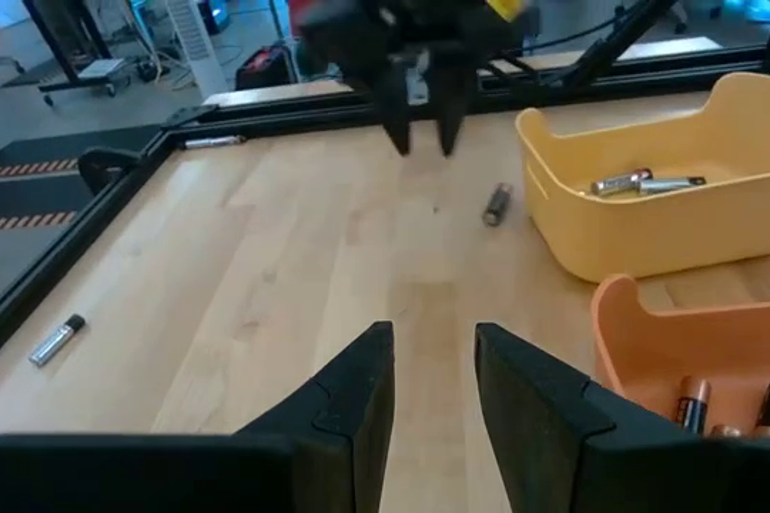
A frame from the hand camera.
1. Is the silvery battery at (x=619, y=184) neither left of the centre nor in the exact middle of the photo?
yes
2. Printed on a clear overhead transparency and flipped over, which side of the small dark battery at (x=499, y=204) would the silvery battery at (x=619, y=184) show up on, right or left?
left
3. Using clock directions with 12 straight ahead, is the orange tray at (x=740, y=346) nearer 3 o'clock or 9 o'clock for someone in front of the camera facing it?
9 o'clock
